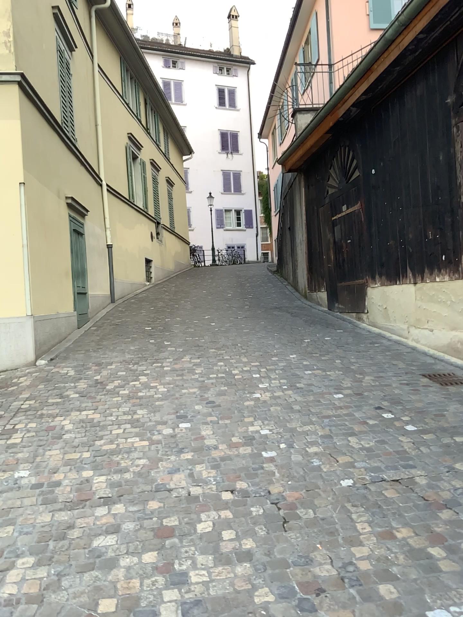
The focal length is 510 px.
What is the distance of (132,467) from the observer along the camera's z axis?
3.43 m

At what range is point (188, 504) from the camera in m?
2.93

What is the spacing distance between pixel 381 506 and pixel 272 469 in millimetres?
755

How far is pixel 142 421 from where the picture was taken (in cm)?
432

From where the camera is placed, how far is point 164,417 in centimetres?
443

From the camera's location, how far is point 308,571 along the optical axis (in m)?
2.30

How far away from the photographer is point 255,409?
457cm

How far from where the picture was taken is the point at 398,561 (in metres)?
2.35

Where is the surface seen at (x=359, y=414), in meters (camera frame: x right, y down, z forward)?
(1.06, 0.91, 4.32)

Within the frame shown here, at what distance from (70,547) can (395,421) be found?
8.64 ft

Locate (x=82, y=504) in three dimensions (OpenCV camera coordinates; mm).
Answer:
(-867, 1137, 2967)

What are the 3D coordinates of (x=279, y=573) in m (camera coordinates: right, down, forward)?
(0.21, 1.19, 2.29)

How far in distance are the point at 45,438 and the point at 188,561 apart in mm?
2005

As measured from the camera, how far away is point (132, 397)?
196 inches

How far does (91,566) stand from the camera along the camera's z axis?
2385 millimetres
